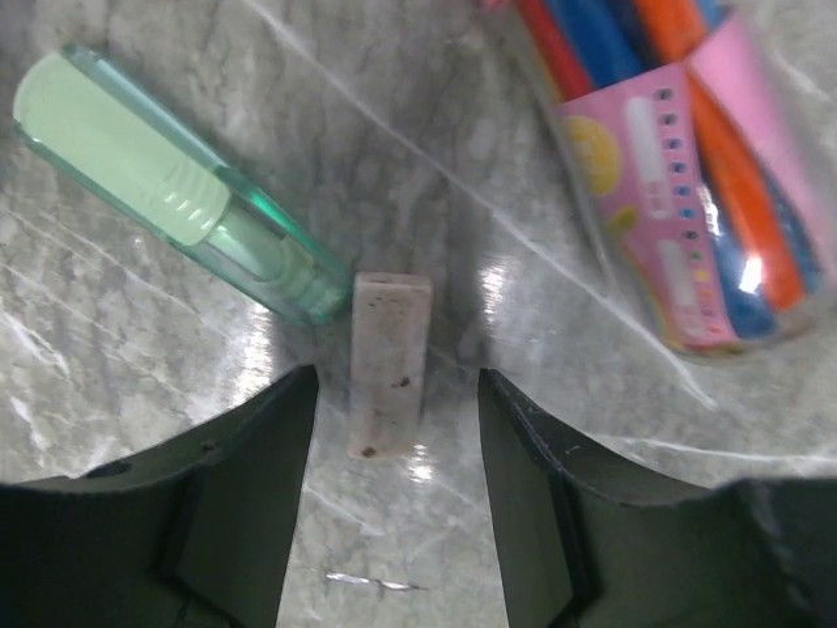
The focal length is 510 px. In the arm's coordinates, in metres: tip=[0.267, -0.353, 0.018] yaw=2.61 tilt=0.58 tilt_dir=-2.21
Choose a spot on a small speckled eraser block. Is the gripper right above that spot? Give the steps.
Small speckled eraser block: at (394, 304)
Going straight down, the gripper lands at: (396, 378)
Error right in the picture ≈ -0.001 m
Error up in the picture ≈ 0.025 m
Picture right, in the arm's axes = (cos(yaw), sin(yaw)) = (cos(2.61), sin(2.61)) = (-0.862, 0.507)
Picture up, in the arm's axes = (-sin(yaw), cos(yaw)) = (-0.507, -0.862)
Move = error right * picture right + error up * picture up = -0.001 * (-0.862, 0.507) + 0.025 * (-0.507, -0.862) = (-0.012, -0.022) m
Target = tip + move = (0.267, -0.353) + (-0.012, -0.022) = (0.255, -0.375) m
Distance to move = sqrt((-0.012)^2 + (-0.022)^2) = 0.025 m
Lined up (within 0.02 m)? 0.025 >= 0.02, so no
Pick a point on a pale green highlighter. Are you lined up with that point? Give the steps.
Pale green highlighter: at (83, 114)
Going straight down, the gripper lands at: (396, 378)
Error right in the picture ≈ -0.070 m
Error up in the picture ≈ 0.070 m
Picture right, in the arm's axes = (cos(yaw), sin(yaw)) = (cos(2.61), sin(2.61)) = (-0.862, 0.507)
Picture up, in the arm's axes = (-sin(yaw), cos(yaw)) = (-0.507, -0.862)
Move = error right * picture right + error up * picture up = -0.070 * (-0.862, 0.507) + 0.070 * (-0.507, -0.862) = (0.025, -0.096) m
Target = tip + move = (0.267, -0.353) + (0.025, -0.096) = (0.292, -0.449) m
Distance to move = sqrt(0.025^2 + (-0.096)^2) = 0.099 m
Lined up (within 0.02 m)? 0.099 >= 0.02, so no
